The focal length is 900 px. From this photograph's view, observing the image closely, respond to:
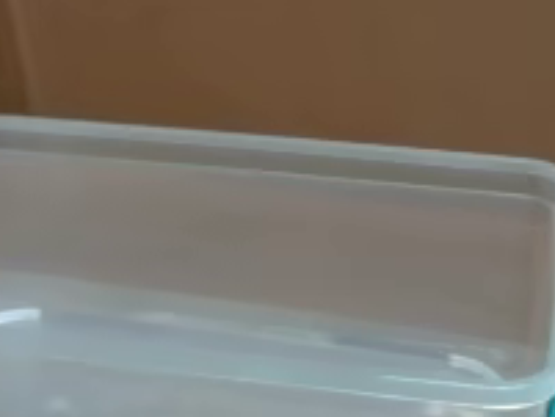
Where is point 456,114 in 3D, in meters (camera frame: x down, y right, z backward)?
(-0.064, 0.122, -0.609)

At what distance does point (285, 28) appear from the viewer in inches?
25.06

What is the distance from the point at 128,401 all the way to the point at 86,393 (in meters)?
0.016

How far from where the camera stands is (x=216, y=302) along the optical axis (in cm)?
48.6

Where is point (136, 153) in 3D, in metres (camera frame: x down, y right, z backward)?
(-0.026, -0.067, -0.468)

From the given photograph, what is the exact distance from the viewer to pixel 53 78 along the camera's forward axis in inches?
28.80

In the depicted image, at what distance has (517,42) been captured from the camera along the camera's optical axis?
573 mm

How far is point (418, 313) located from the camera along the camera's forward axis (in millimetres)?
438

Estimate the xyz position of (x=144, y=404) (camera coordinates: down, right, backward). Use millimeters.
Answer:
(68, -45, -316)

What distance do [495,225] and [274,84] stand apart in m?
0.296

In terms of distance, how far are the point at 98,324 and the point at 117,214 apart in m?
0.064

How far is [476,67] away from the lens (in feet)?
1.939

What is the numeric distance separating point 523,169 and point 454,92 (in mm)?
234

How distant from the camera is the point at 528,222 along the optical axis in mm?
382

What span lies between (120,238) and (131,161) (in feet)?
0.154

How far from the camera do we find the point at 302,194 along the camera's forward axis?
0.435m

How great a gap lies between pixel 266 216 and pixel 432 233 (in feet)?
0.280

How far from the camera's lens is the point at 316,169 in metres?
0.425
